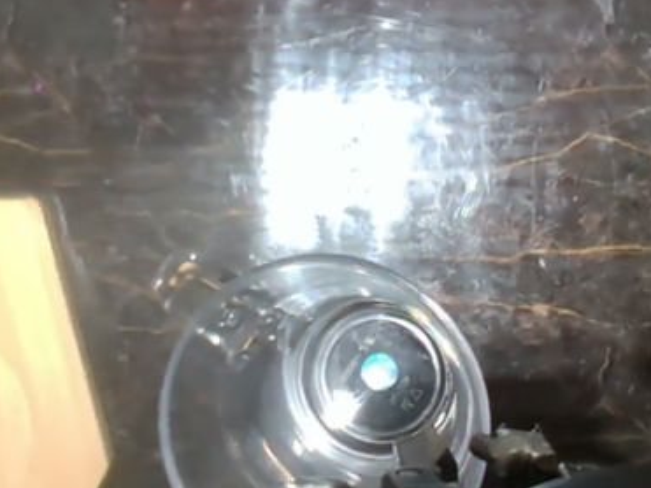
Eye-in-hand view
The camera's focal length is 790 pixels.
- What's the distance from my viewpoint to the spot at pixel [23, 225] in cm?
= 35.2
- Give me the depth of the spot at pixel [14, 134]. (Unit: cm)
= 35.5
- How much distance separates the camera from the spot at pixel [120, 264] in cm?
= 35.0
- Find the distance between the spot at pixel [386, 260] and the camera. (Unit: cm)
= 34.1
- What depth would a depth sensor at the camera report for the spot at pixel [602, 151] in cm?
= 33.6
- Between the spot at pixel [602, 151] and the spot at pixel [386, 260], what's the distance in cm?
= 10.1
